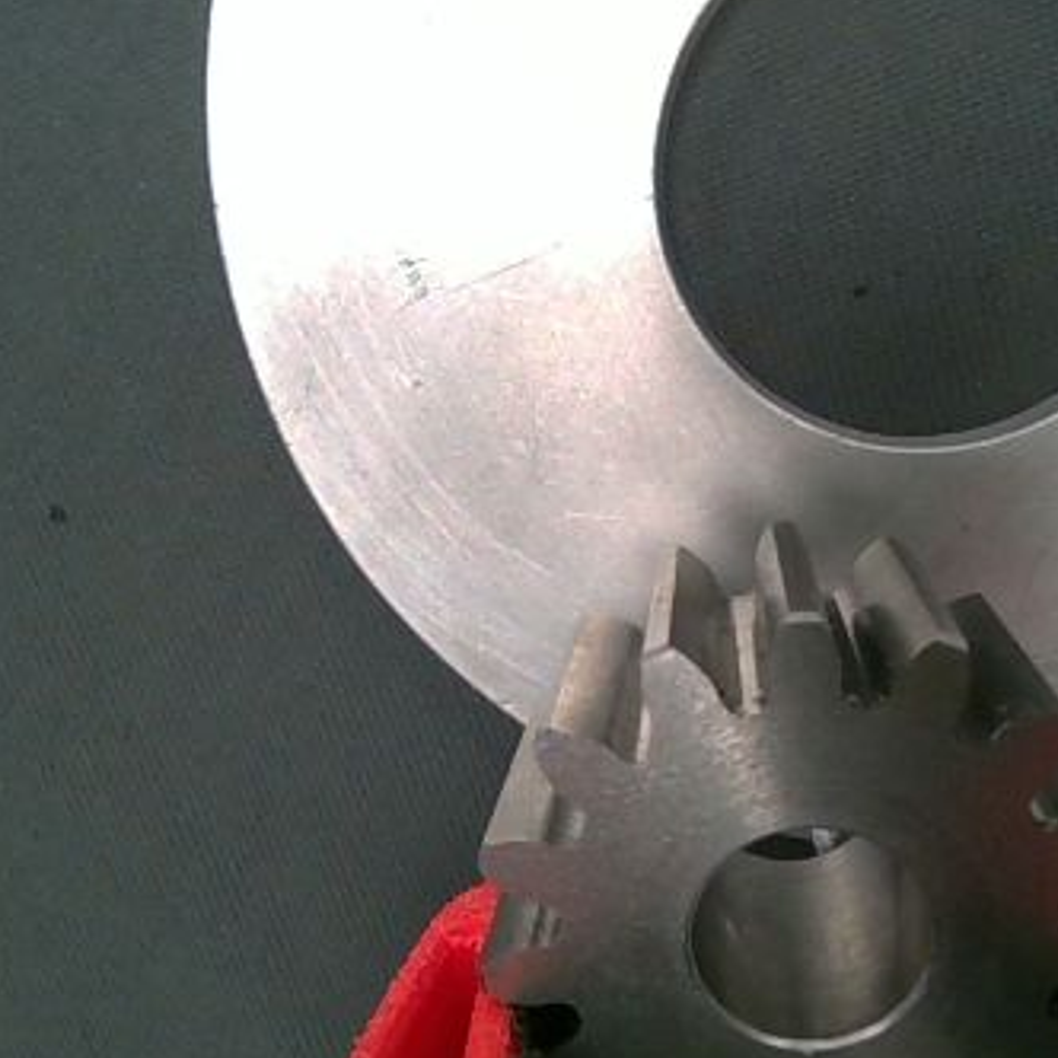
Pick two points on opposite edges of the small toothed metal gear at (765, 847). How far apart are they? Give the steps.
True size ≈ 3.8 cm
Edges: (554, 704), (1055, 1044)
Apparent size = √((1055 − 554)² + (1044 − 704)²) = 605 px
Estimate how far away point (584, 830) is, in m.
0.07
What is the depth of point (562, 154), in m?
0.12
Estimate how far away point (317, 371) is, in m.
0.13
